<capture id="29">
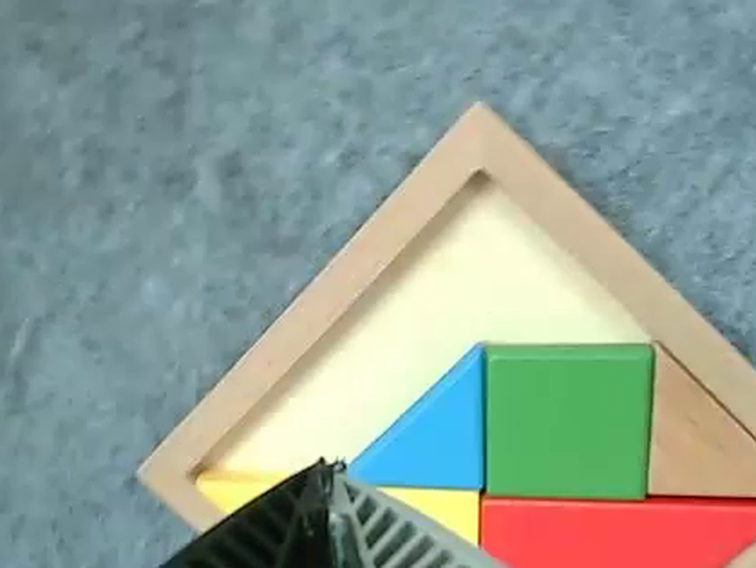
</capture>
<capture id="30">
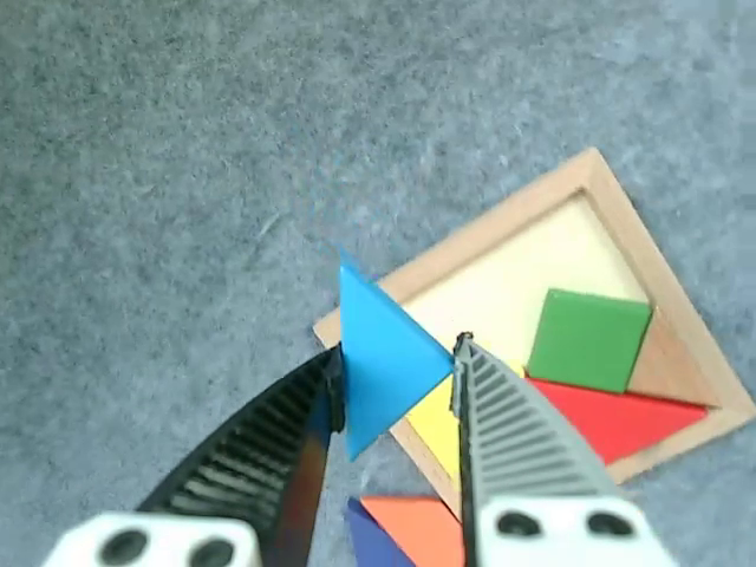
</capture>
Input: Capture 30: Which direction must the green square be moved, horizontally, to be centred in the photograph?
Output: left
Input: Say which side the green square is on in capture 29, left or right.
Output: right
